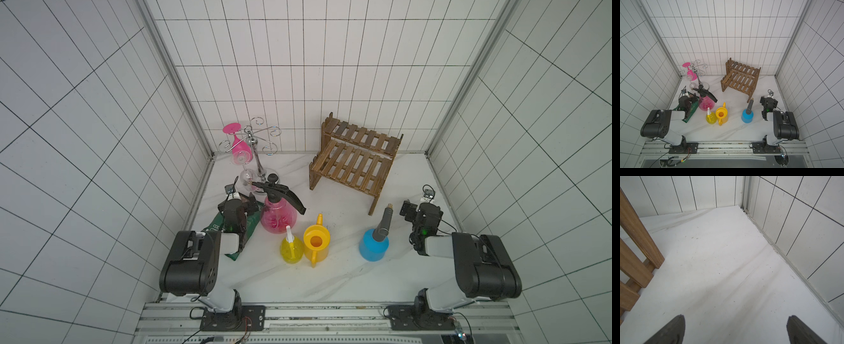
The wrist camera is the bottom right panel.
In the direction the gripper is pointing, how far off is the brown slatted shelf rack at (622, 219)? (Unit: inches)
3.1 inches.

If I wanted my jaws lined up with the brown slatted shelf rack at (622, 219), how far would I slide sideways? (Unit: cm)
Left by 14.9 centimetres.

